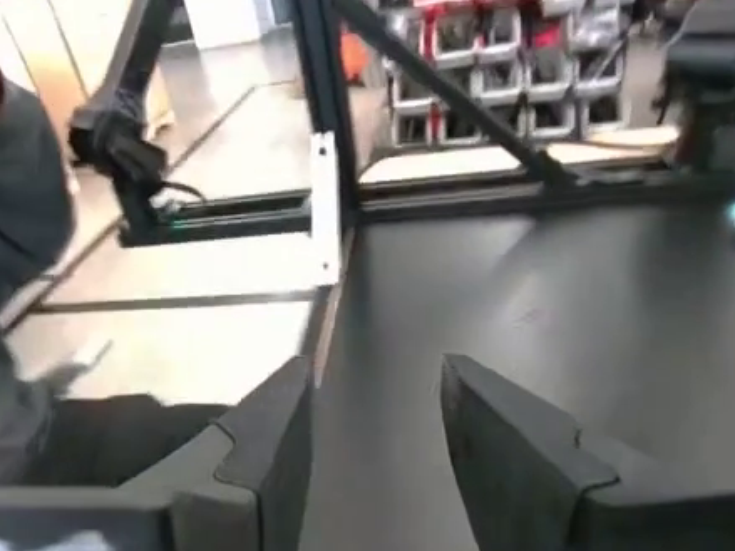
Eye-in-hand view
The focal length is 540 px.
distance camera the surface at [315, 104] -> 51.6 centimetres
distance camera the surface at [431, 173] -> 62.3 centimetres
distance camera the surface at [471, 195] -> 57.1 centimetres
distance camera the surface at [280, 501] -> 6.8 centimetres
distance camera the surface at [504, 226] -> 53.7 centimetres
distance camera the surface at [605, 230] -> 50.7 centimetres
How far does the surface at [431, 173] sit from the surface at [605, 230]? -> 19.8 centimetres
